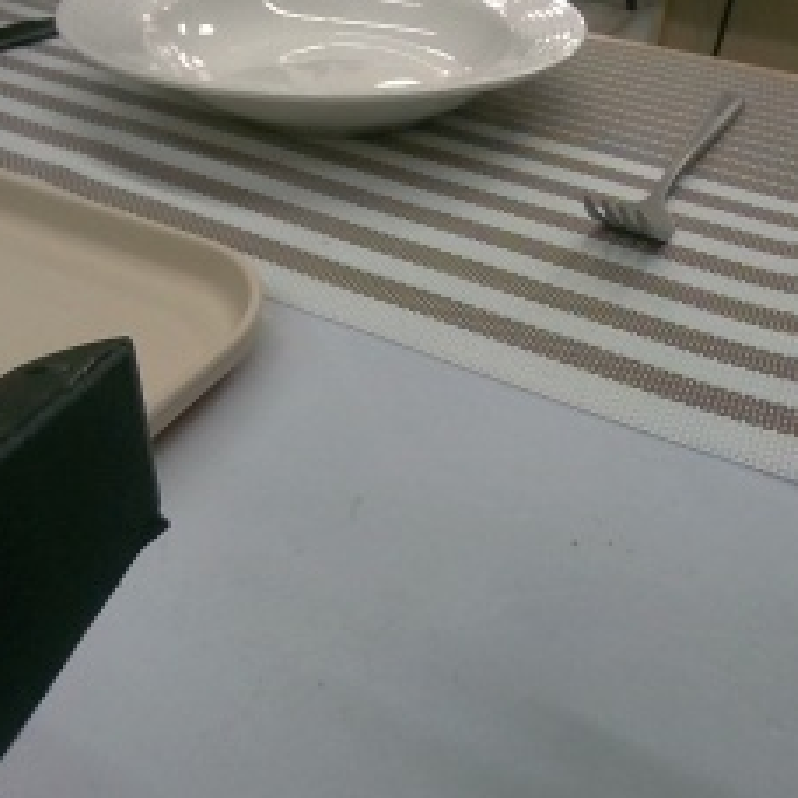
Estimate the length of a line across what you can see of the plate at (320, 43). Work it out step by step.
Physical size ≈ 18.6 cm
Opposite edges: (71, 45), (579, 45)
Size in pixels = 579 − 71 = 508 px
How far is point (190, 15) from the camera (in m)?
0.343
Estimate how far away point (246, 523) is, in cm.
16.0
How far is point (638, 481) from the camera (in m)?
0.174
